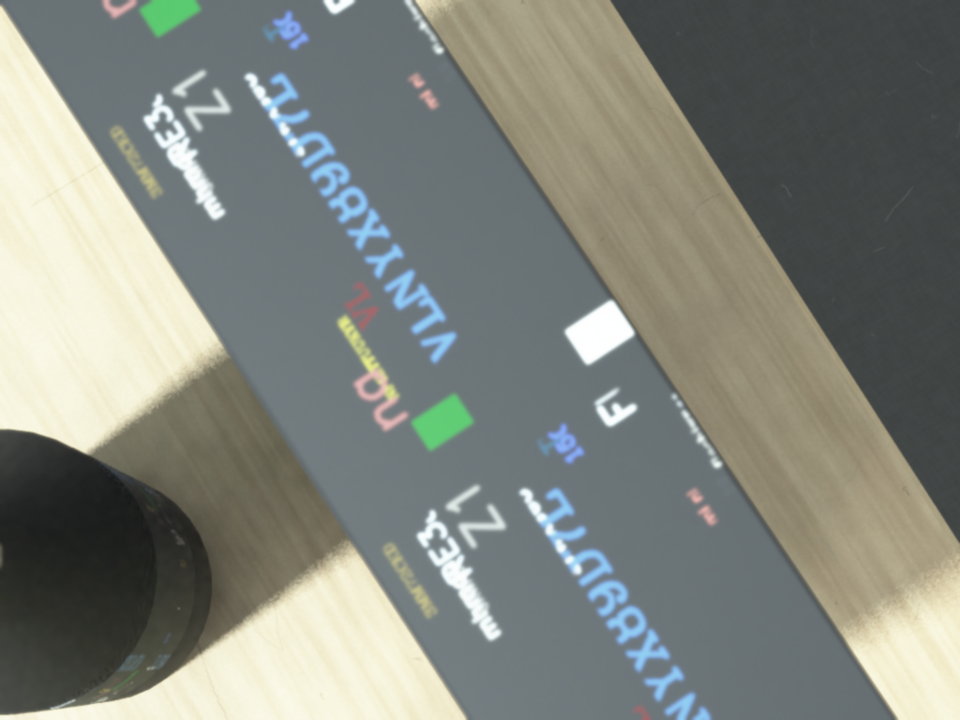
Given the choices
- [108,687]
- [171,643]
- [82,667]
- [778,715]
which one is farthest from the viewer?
[171,643]

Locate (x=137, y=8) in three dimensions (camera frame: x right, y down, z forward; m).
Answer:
(-0.053, -0.054, 0.387)

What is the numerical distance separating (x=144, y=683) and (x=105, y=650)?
111mm

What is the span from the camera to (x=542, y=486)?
378 millimetres

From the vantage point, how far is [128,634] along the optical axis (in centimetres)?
52.6

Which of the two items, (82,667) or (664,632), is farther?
(82,667)

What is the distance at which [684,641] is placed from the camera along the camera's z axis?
1.233ft

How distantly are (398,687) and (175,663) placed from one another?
59 millimetres

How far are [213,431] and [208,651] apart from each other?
5.8 centimetres

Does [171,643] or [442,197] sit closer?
[442,197]

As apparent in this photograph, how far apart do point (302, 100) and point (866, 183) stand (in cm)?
116.3

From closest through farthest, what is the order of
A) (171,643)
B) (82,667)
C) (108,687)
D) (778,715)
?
(778,715), (82,667), (108,687), (171,643)

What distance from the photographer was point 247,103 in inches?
15.17

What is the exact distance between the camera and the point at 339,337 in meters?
0.381

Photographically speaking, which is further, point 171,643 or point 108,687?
point 171,643

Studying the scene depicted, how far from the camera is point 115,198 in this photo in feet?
2.209

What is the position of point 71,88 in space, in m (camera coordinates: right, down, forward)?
(-0.063, -0.042, 0.386)

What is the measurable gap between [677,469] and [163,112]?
9.6cm

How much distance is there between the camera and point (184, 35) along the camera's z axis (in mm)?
387

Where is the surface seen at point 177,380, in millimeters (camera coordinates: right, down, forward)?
(-81, 5, 668)

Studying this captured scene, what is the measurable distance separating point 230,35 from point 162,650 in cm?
24.3

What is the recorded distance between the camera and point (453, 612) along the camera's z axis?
0.376m

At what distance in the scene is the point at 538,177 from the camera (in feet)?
2.211
